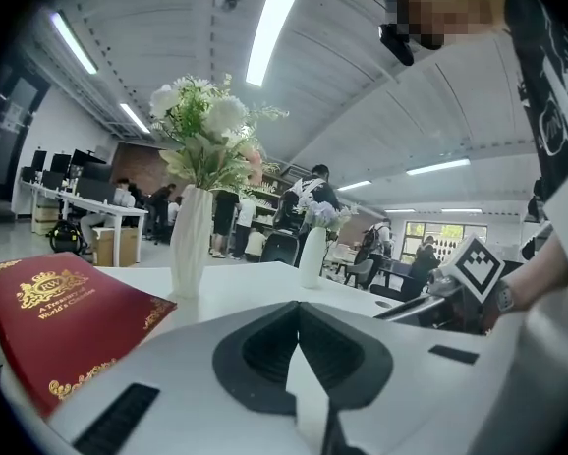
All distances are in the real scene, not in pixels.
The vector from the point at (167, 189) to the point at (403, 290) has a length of 186.0 inches.
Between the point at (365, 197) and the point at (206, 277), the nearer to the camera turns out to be the point at (206, 277).
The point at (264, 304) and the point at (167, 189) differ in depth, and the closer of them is the point at (264, 304).
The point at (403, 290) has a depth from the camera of 53.5 inches.
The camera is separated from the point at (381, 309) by 14.0 inches.
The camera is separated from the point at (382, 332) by 2.3 inches.
